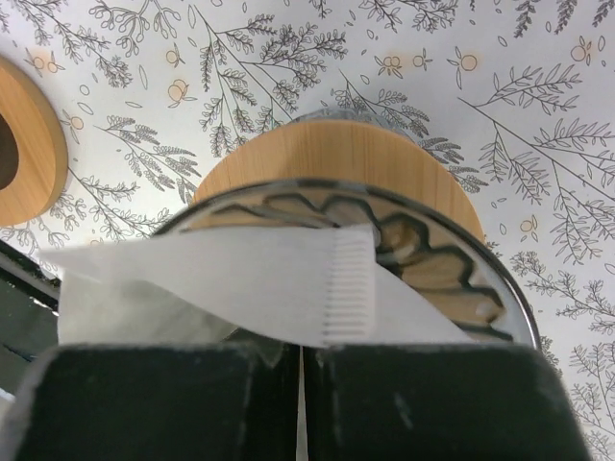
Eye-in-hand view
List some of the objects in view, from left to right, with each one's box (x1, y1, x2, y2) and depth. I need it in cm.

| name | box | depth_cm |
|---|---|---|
| round wooden coaster | [0, 58, 67, 226] | 24.5 |
| round wooden coaster | [195, 120, 484, 241] | 12.8 |

